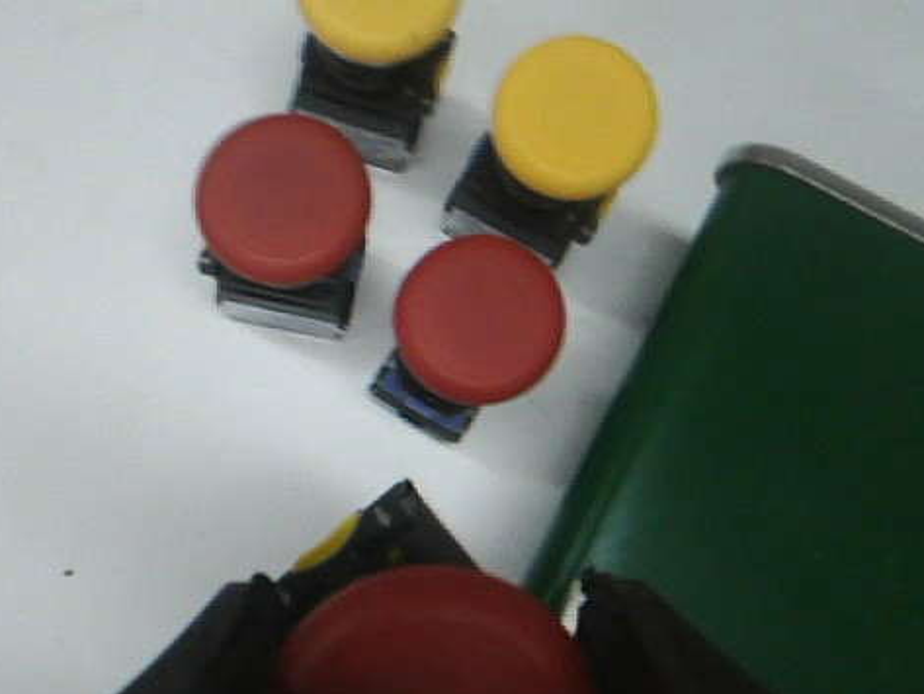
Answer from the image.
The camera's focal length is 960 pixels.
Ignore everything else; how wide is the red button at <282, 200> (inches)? ~1.5 in.
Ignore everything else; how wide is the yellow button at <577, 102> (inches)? ~1.4 in.
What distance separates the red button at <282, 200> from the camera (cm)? ~20.8 cm.
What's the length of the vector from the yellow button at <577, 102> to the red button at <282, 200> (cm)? ~7.0 cm.
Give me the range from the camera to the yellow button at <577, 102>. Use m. ~0.217 m.
